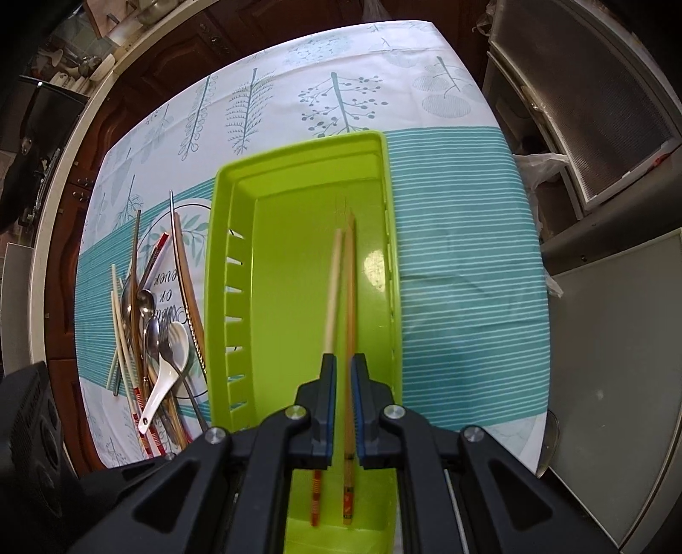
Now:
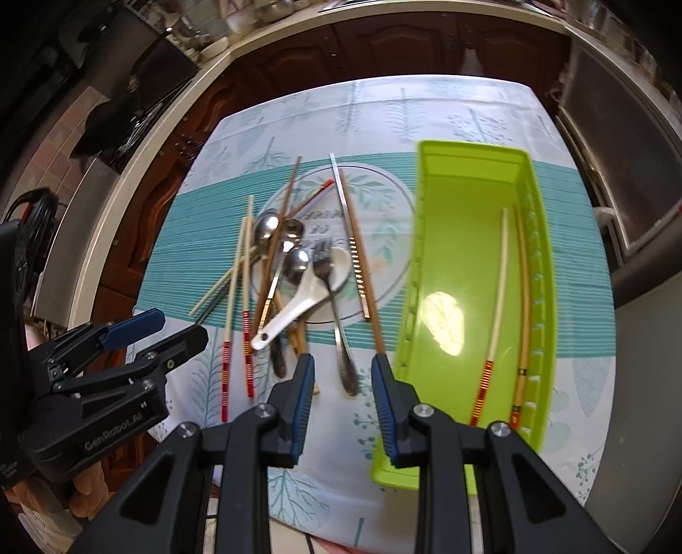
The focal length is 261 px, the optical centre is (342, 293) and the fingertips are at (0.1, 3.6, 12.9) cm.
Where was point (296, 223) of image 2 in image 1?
[145, 294]
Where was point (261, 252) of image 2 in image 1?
[130, 327]
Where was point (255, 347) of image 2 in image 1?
[141, 431]
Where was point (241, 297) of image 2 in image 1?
[128, 375]
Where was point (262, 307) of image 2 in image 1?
[142, 386]
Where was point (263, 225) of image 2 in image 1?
[126, 297]
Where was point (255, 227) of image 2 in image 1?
[121, 301]
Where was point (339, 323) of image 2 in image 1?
[194, 401]
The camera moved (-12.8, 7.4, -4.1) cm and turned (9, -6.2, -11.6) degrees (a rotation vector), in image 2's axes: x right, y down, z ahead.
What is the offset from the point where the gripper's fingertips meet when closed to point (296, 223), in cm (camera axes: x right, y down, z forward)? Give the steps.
Match in image 1: (145, 294)
Lens distortion: too large to triangulate
Depth by eye ~ 27.5 cm
Right of the camera ~ -5.0 cm
Down from the camera ~ -7.7 cm
Offset = (right, down, depth) - fingertips = (-5.0, -7.7, 27.5) - (0.1, 3.6, 12.9) = (-5.1, -11.3, 14.6) cm
Between the fingers? no
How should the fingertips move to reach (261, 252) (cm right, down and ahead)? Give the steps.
Match in image 1: (130, 327)
Lens distortion: too large to triangulate
Depth by eye ~ 28.1 cm
Right of the camera ~ -9.0 cm
Down from the camera ~ -4.6 cm
Offset = (right, down, depth) - fingertips = (-9.0, -4.6, 28.1) - (0.1, 3.6, 12.9) = (-9.1, -8.2, 15.2) cm
Between the fingers? no
